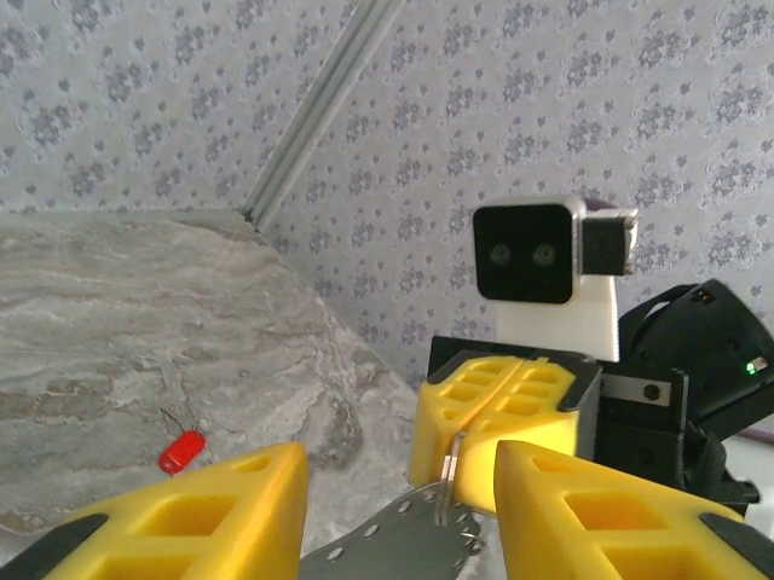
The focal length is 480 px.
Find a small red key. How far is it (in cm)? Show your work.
Location: (183, 452)
Edge pixels: (162, 470), (201, 434)
Apparent span = sqrt((201 - 162)^2 + (470 - 434)^2) = 53 px
Physical span ≈ 4.5 cm
Distance = focal length * physical span / apparent span = 480 * 4.5 / 53 = 40.8 cm
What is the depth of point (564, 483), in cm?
7.1
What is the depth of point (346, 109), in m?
0.778
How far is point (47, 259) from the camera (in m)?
0.487
